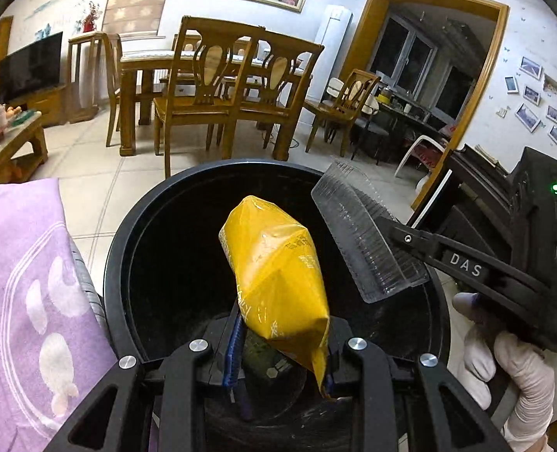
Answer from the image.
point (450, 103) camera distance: 3601mm.
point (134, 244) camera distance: 146mm.
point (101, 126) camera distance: 1915mm.
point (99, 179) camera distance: 1319mm.
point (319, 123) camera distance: 2309mm.
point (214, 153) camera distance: 1881mm.
